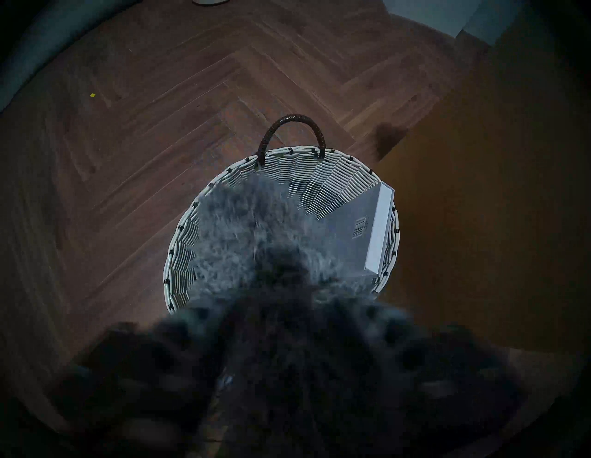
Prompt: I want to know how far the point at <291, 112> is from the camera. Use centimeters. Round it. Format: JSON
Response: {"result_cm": 78}

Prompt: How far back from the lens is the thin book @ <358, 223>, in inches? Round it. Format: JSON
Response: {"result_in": 15}

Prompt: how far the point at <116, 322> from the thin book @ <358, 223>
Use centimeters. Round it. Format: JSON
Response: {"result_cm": 71}

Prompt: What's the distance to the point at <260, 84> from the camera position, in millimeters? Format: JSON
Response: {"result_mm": 792}

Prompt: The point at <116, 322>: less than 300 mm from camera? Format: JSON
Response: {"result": false}

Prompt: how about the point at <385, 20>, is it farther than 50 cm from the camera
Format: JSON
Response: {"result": true}

